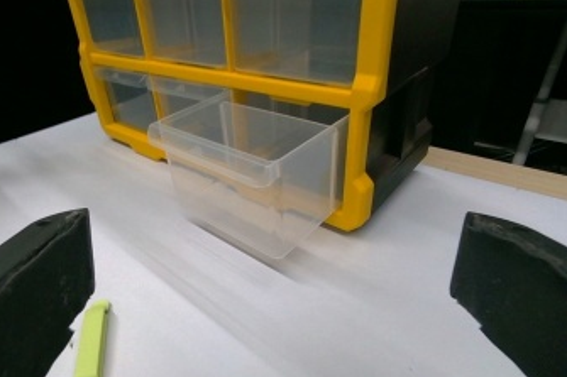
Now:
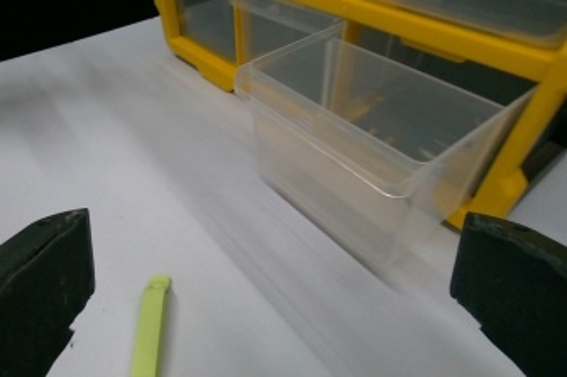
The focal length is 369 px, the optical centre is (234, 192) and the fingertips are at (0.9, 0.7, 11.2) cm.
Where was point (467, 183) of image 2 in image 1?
[332, 190]
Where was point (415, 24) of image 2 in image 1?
[274, 84]
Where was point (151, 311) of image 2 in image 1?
[92, 326]
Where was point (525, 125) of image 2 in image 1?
[352, 139]
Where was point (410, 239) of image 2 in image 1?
[294, 236]
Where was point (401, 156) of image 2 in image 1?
[262, 160]
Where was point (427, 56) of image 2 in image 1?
[290, 105]
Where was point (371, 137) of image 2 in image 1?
[244, 153]
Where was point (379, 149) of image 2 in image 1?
[248, 158]
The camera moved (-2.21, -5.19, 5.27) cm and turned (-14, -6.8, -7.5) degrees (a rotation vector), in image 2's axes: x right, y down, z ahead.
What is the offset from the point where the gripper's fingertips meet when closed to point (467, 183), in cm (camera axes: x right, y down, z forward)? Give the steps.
In image 1: (332, 190)
Lens distortion: small
Without the rotation = (332, 190) rotated by (14, 6.8, 7.5) degrees = (390, 113)
Parallax in x = 390 - 467 = -77 px
Pixels from centre = 390 - 234 = 156 px
Depth = (focal length * move right - pixels from centre * move ahead) / parallax = (369 * (-2.21) - 156 * 5.27) / (-77) = (-815.49 - 822.12) / (-77) = -1637.61 / (-77) = 21.3 cm
Right of the camera ~ 13.6 cm
Down from the camera ~ -0.5 cm
From the fingertips = (right, down, depth) - fingertips = (13.6, -0.5, 21.3) - (0.9, 0.7, 11.2) = (12.7, -1.2, 10.1) cm
If I closed now, would that point be between the fingertips? no
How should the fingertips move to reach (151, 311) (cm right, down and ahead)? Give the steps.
In image 1: (92, 326)
Lens distortion: small
Without the rotation = (92, 326) rotated by (14, 6.8, 7.5) degrees = (137, 213)
Parallax in y = 213 - 311 = -98 px
Pixels from centre = 213 - 192 = 21 px
Depth = (focal length * move down - pixels from centre * move ahead) / parallax = (369 * (-5.19) - 21 * 5.27) / (-98) = (-1915.11 - 110.67) / (-98) = -2025.78 / (-98) = 20.7 cm
Right of the camera = (x - centre x) * depth / focal length = (151 - 234) * 20.7 / 369 = -4.7 cm
Down from the camera = (y - centre y) * depth / focal length = (311 - 192) * 20.7 / 369 = 6.7 cm
From the fingertips = (right, down, depth) - fingertips = (-4.7, 6.7, 20.7) - (0.9, 0.7, 11.2) = (-5.6, 6.0, 9.5) cm
If I closed now, would that point be between the fingertips? no
